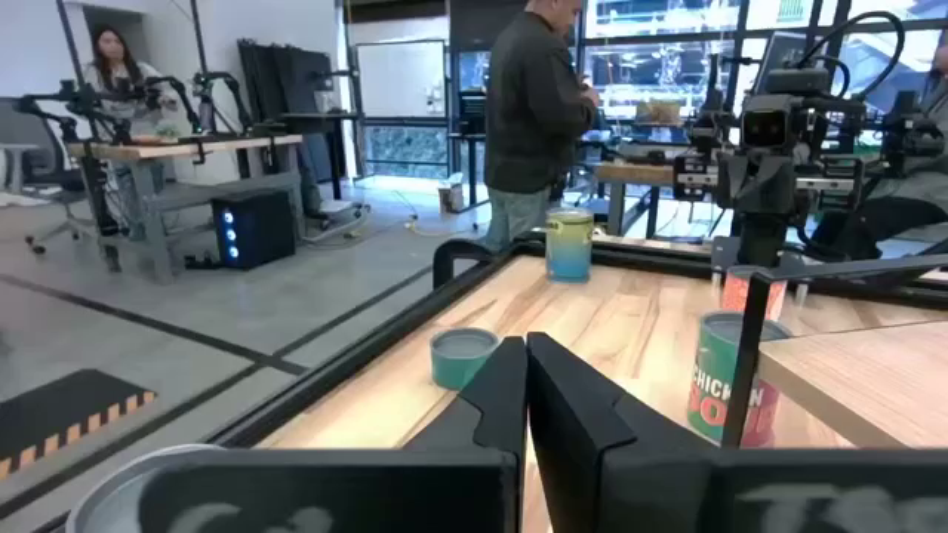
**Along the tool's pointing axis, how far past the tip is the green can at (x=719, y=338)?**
21.9 centimeters

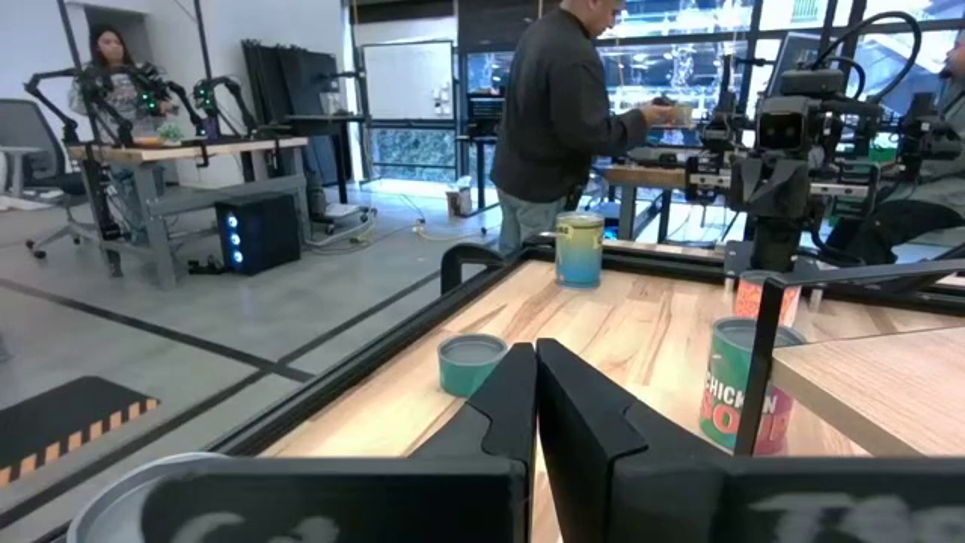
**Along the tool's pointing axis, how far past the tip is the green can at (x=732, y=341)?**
22.5 centimeters

